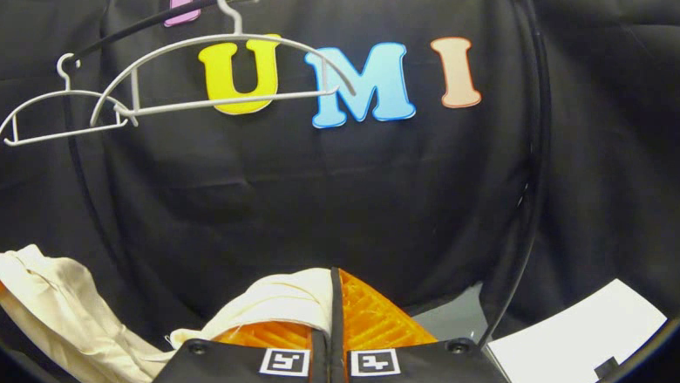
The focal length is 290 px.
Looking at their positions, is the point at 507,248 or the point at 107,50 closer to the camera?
the point at 107,50

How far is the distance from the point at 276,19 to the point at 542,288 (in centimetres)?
156.5

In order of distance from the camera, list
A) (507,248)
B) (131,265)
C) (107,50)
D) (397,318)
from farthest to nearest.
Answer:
(507,248) → (131,265) → (107,50) → (397,318)

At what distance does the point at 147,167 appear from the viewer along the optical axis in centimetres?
85.6

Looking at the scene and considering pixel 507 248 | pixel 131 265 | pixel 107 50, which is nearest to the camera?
pixel 107 50

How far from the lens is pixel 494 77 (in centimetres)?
90.3

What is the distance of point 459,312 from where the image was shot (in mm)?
1229

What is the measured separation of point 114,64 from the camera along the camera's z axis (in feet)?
2.267

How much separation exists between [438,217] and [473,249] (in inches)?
12.54

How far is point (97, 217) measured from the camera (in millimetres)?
828

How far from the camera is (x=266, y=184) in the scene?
937 millimetres

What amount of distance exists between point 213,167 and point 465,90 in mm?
973

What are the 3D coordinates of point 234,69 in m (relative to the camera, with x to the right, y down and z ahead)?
(-0.358, -0.460, 0.809)

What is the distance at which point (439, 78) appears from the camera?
88.4 cm

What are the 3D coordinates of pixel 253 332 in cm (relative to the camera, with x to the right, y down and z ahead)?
(-3.2, 6.3, 9.2)

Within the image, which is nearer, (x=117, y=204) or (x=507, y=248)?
(x=117, y=204)

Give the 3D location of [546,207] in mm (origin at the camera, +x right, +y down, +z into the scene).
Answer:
(794, 103, 864)

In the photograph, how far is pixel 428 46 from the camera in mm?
844

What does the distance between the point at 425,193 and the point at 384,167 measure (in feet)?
0.665

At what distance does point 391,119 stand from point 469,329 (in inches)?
46.28

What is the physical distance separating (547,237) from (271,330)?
116.6 centimetres

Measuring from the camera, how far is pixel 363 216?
3.345 feet
